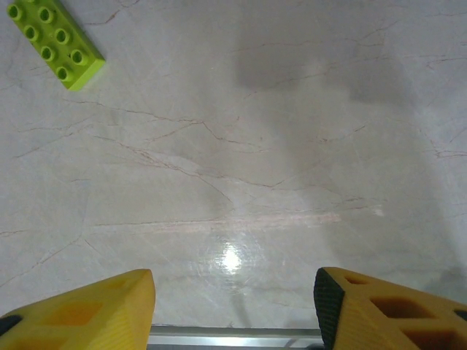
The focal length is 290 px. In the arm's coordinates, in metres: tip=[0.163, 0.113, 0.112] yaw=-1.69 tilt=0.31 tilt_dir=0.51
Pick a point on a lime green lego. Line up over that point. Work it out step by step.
Lime green lego: at (44, 21)
Where the gripper would land: (262, 196)
Error right in the image ~ -0.136 m
Error up in the image ~ 0.113 m
Image right, in the arm's axes = (cos(yaw), sin(yaw)) = (cos(-1.69), sin(-1.69)) = (-0.119, -0.993)
Image up, in the arm's axes = (-sin(yaw), cos(yaw)) = (0.993, -0.119)
Move = error right * image right + error up * image up = -0.136 * (-0.119, -0.993) + 0.113 * (0.993, -0.119) = (0.128, 0.122) m
New position = tip + move = (0.163, 0.113) + (0.128, 0.122) = (0.291, 0.235) m
Length of the move = sqrt(0.128**2 + 0.122**2) = 0.177 m
Lined up to begin with (within 0.02 m)? 0.177 >= 0.02, so no
